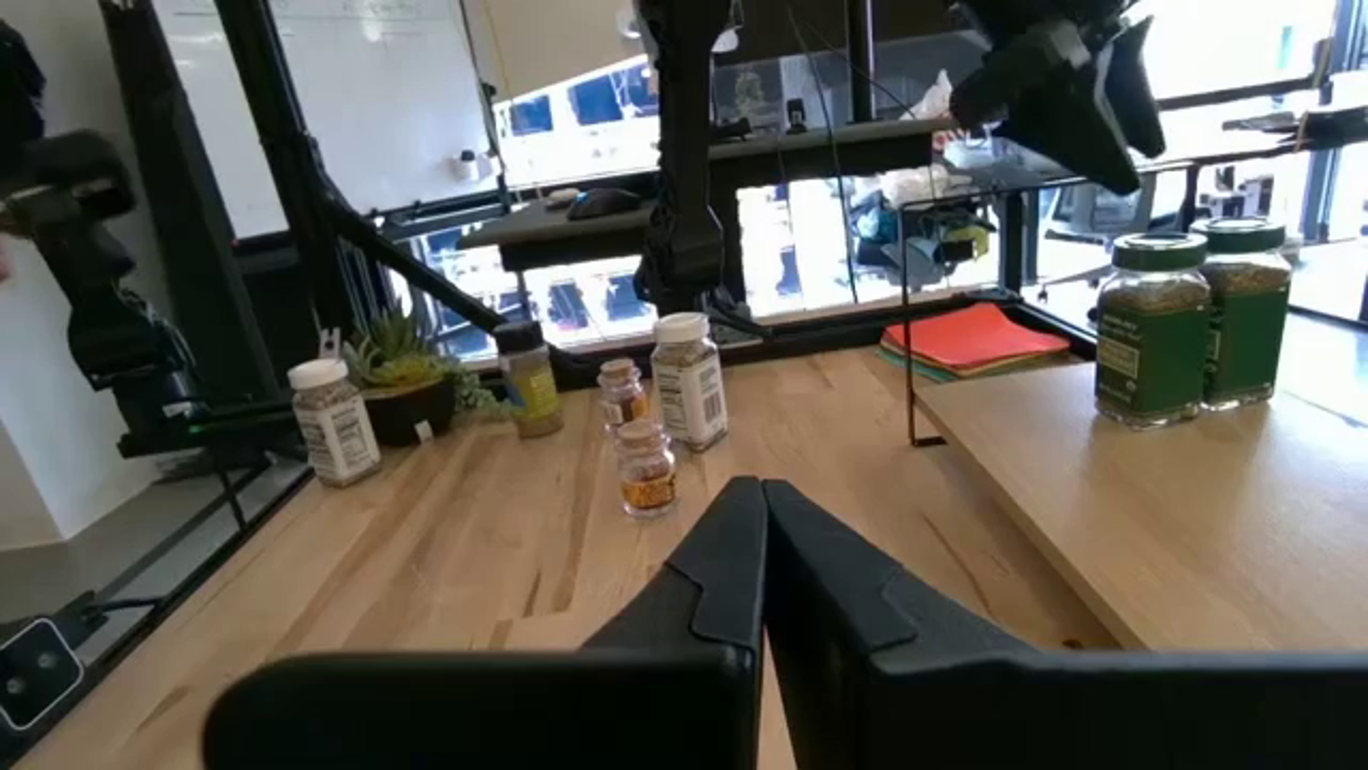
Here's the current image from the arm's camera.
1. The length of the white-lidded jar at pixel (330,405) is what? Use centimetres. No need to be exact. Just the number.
11
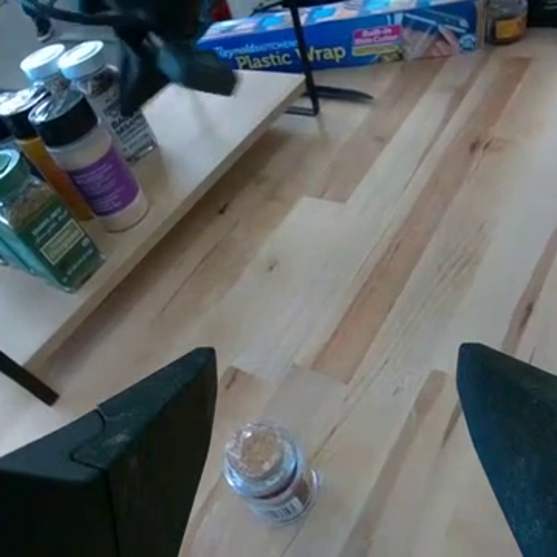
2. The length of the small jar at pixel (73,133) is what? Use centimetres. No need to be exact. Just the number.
11
